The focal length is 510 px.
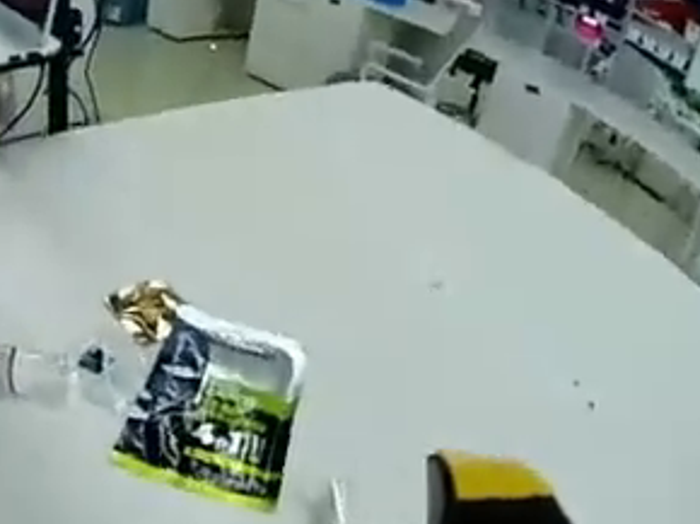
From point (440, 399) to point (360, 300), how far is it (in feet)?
0.436

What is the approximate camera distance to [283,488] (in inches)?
12.84

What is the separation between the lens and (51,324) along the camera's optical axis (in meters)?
0.359

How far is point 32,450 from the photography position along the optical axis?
274mm

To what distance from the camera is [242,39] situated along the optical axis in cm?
386.3

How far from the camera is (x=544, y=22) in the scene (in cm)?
374.9

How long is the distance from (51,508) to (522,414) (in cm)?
40.6

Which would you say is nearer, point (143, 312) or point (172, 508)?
point (172, 508)

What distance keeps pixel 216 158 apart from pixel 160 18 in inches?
136.06

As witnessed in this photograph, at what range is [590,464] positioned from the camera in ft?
1.419

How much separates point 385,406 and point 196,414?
6.16 inches

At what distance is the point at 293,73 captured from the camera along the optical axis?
2.865 m

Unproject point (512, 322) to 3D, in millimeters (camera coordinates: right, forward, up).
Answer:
(192, 568, -69)

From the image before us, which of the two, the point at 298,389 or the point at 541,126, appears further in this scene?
the point at 541,126

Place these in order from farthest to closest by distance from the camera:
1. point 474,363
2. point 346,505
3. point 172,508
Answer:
point 474,363 → point 346,505 → point 172,508

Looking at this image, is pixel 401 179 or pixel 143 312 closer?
pixel 143 312

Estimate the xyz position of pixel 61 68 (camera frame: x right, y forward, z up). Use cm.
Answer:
(-44.9, 67.8, 31.8)

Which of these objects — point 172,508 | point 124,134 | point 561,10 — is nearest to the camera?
point 172,508

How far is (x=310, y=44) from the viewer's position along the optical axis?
8.879ft

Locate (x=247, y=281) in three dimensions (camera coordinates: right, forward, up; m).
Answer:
(-0.099, 0.483, -0.019)

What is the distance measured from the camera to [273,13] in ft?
9.076

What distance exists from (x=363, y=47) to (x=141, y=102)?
4.053ft

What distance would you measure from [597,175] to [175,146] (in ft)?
12.610
